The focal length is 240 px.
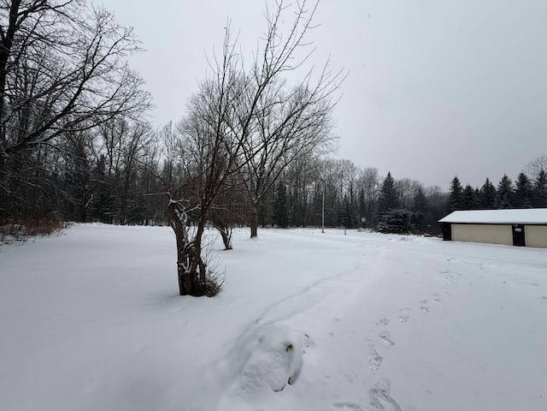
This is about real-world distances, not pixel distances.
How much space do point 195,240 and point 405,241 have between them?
899 inches

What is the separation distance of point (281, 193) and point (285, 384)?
132 ft

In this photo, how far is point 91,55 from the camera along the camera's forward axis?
22.4 feet

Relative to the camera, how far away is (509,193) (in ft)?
118

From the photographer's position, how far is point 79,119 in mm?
6734

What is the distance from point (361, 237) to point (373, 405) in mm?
24564

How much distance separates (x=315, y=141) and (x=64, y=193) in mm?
11632

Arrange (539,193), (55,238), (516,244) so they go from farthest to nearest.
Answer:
(539,193) > (516,244) > (55,238)

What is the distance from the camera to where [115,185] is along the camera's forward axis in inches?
1032

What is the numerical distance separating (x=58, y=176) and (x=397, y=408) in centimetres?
1181

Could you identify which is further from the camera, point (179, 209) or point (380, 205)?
point (380, 205)

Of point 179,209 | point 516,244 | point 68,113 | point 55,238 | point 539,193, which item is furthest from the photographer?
point 539,193

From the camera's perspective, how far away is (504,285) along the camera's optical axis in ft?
18.6

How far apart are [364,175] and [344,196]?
29.5 feet

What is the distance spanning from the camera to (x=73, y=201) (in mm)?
8289

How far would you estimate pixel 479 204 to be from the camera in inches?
1491

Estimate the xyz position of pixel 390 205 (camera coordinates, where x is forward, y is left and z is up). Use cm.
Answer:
(3766, -1822, -7)

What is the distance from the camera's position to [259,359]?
2.12 metres

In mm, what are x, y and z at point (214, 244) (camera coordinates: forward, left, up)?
(10602, 2574, -1709)

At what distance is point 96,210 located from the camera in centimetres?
3128

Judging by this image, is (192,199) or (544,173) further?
(544,173)

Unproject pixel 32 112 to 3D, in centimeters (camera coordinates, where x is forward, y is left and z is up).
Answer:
(650, 651, 250)
